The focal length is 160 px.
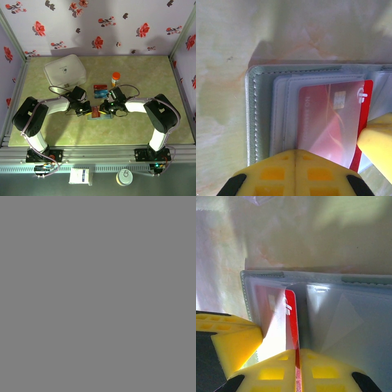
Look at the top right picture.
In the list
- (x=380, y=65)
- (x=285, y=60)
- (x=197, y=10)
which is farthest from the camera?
(x=380, y=65)

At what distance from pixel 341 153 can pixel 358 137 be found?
17mm

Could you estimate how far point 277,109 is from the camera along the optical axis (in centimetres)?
8.1

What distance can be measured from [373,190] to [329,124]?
0.709 feet

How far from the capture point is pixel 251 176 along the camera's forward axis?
6.3cm

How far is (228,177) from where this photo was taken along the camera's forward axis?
0.08m

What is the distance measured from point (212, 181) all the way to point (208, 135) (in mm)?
27

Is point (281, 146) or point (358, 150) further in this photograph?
point (358, 150)

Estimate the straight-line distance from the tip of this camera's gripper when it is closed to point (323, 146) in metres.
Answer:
0.02

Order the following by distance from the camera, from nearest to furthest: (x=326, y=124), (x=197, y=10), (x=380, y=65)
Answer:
(x=197, y=10), (x=326, y=124), (x=380, y=65)

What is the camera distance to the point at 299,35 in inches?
3.02

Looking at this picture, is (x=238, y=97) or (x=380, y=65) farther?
(x=380, y=65)

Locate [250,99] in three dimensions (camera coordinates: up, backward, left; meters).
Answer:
(-0.001, -0.074, 0.020)

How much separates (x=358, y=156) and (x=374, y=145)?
31mm

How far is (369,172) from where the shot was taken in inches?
7.95

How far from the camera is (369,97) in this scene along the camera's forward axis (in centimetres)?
11.1

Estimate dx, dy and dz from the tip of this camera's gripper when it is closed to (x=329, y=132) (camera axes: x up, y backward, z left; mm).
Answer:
(8, -8, -22)

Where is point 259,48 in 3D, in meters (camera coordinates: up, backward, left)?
(0.021, -0.068, 0.015)

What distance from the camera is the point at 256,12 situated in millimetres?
63

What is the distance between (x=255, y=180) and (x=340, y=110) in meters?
0.07

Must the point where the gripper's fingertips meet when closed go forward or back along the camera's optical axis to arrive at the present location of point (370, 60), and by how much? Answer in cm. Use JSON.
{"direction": "forward", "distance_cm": 2.1}

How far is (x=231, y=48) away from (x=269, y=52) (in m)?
0.02

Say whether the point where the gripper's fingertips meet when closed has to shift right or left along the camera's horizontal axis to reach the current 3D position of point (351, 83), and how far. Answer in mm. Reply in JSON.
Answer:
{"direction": "right", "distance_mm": 35}

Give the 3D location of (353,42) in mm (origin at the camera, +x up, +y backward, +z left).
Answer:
(35, -100, -37)

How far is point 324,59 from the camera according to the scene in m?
0.09

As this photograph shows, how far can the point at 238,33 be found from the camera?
0.203 feet

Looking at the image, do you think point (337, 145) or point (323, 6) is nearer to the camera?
point (323, 6)
